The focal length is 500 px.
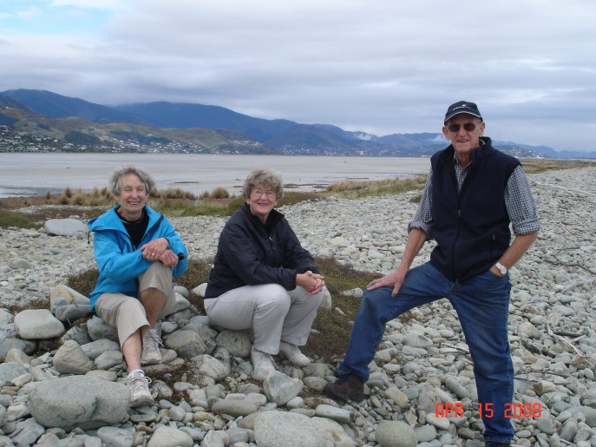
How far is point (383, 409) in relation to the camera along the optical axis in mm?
4672

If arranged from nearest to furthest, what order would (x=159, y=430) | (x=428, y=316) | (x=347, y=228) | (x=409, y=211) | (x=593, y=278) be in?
(x=159, y=430) → (x=428, y=316) → (x=593, y=278) → (x=347, y=228) → (x=409, y=211)

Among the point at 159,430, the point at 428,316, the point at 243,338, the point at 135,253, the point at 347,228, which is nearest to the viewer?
the point at 159,430

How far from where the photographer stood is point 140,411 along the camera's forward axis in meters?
3.94

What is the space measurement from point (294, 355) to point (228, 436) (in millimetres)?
1507

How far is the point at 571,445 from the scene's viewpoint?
422cm

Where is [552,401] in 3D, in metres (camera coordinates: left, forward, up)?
(-2.50, 4.94, -1.75)

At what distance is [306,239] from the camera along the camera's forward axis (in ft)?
44.2

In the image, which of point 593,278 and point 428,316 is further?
point 593,278

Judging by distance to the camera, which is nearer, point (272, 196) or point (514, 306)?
point (272, 196)

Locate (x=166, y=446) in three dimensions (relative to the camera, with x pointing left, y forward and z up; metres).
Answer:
(0.92, 3.51, -1.56)

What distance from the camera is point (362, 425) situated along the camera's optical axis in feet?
14.3

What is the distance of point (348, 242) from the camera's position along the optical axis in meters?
12.4

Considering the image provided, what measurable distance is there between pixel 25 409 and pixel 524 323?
626 cm

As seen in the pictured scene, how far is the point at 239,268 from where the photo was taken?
467 centimetres

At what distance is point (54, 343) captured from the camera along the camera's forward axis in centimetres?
503

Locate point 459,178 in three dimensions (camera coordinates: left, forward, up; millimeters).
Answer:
(-1299, 4045, 363)

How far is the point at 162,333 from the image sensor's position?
5.32 meters

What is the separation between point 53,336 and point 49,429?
1754mm

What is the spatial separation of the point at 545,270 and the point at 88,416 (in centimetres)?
944

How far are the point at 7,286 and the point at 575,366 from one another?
26.3ft

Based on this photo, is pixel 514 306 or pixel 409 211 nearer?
pixel 514 306

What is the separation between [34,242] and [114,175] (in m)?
11.3
